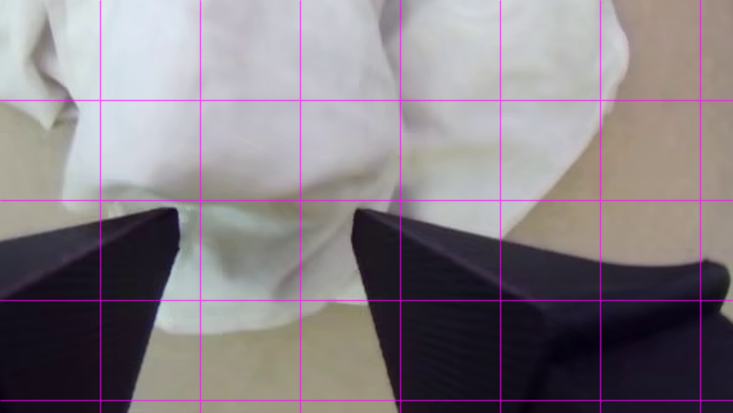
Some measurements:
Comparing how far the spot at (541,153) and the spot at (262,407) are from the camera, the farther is the spot at (262,407).
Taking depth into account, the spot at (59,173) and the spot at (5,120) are 4 cm apart.
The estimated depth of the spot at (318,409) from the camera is 21 cm.
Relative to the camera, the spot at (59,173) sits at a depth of 18 cm.
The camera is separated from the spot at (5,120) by 17 cm.
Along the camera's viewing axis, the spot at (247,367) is 20 cm out.
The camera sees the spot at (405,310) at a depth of 9 cm.
